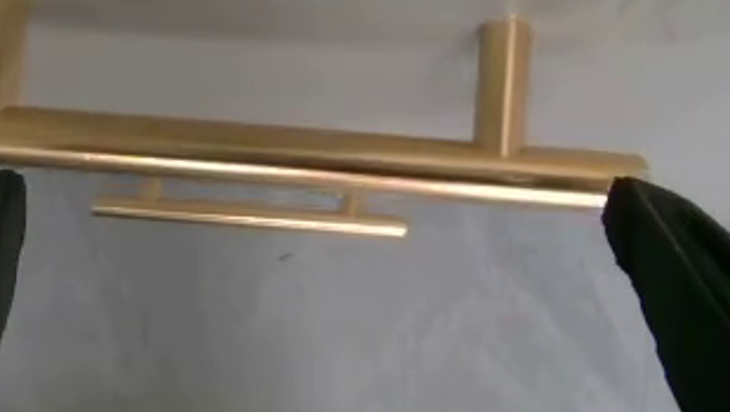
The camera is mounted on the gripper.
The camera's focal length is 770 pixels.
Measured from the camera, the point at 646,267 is 4.6 inches away.
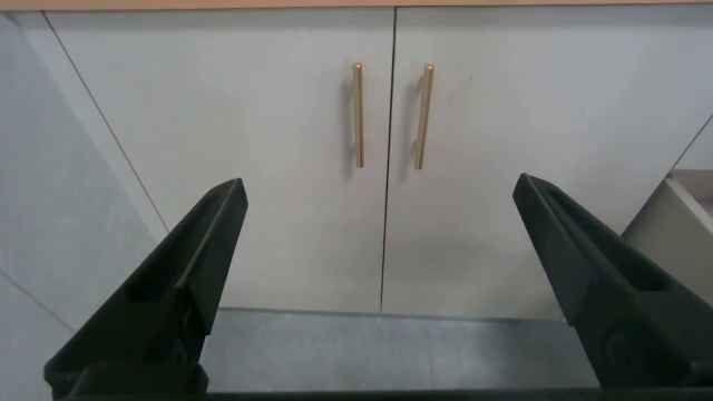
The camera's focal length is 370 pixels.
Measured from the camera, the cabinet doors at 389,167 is 23.5 inches away.
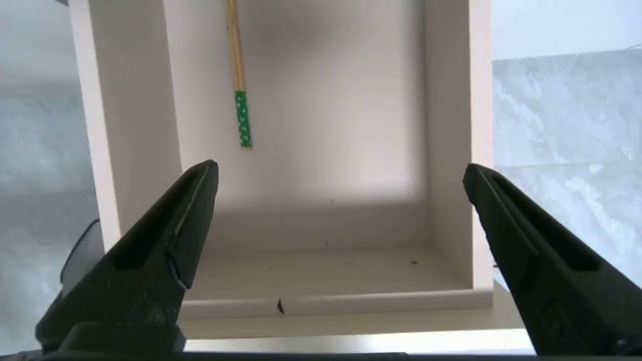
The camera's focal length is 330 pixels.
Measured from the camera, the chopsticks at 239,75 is 15.0 inches away.
